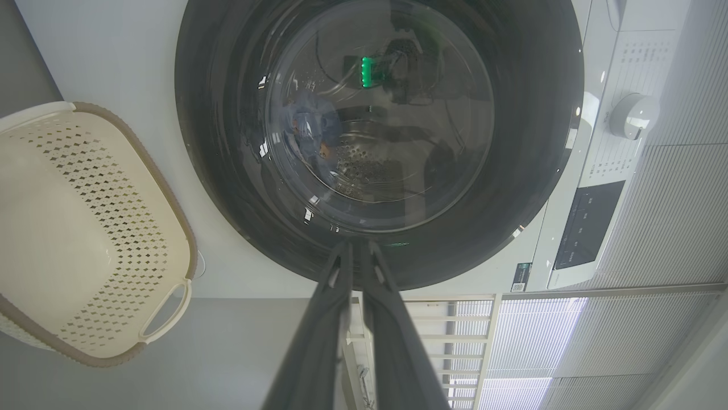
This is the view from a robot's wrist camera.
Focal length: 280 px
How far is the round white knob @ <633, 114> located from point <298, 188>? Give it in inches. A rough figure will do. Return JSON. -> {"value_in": 18}
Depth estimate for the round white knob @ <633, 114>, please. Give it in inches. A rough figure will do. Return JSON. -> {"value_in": 13}
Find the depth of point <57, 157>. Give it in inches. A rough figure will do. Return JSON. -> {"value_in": 14}
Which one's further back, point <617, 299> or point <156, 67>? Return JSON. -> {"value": "point <617, 299>"}
